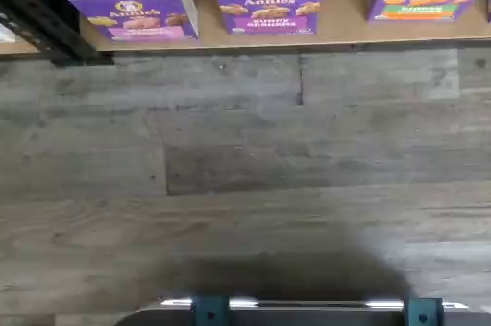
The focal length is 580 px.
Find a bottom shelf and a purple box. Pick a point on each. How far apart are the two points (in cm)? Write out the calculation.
Bottom shelf: at (342, 31), depth ≈ 92.1 cm
Purple box: at (135, 11), depth ≈ 77.1 cm
Gap across the image ≈ 29.2 cm
Depth gap = 92.1 − 77.1 = 15.0 cm
Total distance = √(gap across the image² + depth gap²) = √(29.2² + 15.0²) = 32.8 cm
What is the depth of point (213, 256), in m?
0.99
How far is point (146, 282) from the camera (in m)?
0.99
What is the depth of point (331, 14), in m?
0.92
